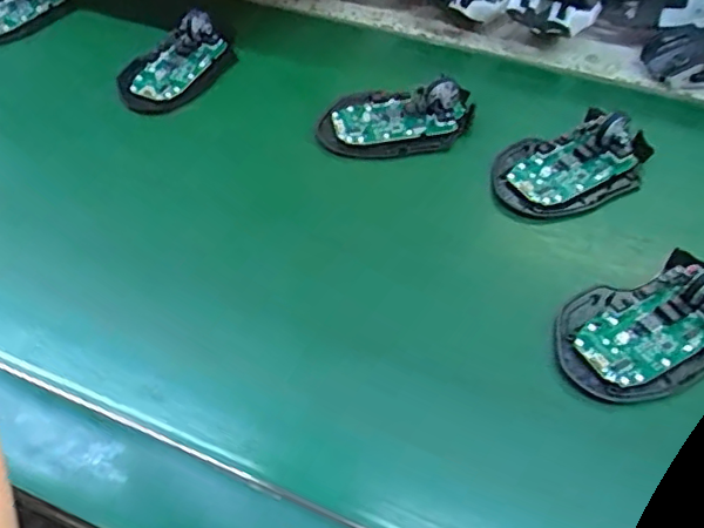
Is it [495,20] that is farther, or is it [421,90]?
[495,20]

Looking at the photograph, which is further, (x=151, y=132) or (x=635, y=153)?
(x=151, y=132)

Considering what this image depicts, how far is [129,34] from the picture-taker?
58.6 centimetres

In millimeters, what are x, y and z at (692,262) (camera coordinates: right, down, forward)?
(202, -1, 399)

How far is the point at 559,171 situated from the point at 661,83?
0.141 metres

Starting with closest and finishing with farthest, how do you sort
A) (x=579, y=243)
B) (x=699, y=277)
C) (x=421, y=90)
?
(x=699, y=277)
(x=579, y=243)
(x=421, y=90)

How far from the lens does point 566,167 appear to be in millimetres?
464

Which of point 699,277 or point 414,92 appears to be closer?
point 699,277

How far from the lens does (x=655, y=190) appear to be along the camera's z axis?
0.460 meters

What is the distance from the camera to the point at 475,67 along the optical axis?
554 millimetres

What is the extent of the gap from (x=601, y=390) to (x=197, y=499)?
0.220 meters

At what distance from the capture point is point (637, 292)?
1.290 feet

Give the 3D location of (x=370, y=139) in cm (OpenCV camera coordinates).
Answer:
(1.3, -9.2, 49.7)

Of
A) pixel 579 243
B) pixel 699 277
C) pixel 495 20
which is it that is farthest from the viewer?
pixel 495 20

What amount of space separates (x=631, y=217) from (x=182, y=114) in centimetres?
34.0

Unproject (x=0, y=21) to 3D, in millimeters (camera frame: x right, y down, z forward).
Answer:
(-319, -220, 611)

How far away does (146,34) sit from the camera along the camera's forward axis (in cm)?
58.4

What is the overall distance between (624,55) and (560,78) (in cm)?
6.2

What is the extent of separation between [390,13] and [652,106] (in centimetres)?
23.7

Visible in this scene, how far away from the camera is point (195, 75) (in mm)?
556

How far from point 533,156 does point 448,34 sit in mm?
171

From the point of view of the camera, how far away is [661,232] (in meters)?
0.431

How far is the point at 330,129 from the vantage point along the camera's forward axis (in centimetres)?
50.3
